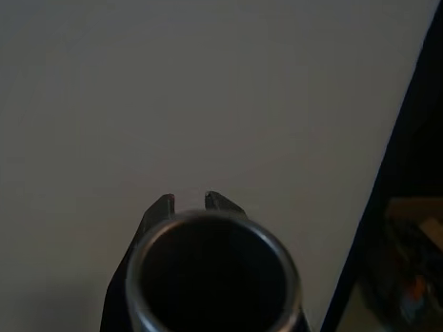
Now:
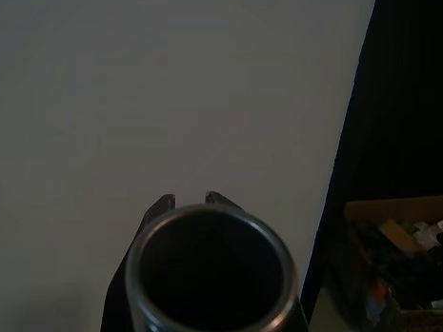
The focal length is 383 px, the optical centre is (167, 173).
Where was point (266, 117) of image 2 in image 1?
[313, 108]
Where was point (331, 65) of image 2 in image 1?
[383, 58]
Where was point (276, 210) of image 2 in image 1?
[316, 201]
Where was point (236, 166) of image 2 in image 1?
[280, 155]
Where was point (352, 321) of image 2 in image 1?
[384, 317]
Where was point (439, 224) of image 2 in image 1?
out of view
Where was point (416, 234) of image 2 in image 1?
out of view
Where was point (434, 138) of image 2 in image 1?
out of view
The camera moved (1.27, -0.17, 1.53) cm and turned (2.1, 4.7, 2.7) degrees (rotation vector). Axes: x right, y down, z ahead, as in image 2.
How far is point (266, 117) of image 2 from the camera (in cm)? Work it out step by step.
Same point in image 1: (313, 108)
Lens distortion: small
With the camera's turn undone = (313, 108) rotated by (-2.1, -4.7, -2.7) degrees = (275, 118)
Disparity in x = 275 - 266 = 9 px, too small to triangulate
Depth by eye: about 34.6 cm
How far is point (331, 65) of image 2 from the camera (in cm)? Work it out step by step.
Same point in image 1: (383, 58)
Lens distortion: small
With the camera's turn undone = (383, 58) rotated by (-2.1, -4.7, -2.7) degrees = (336, 69)
Disparity in x = 336 - 331 = 5 px, too small to triangulate
Depth by eye: about 33.1 cm
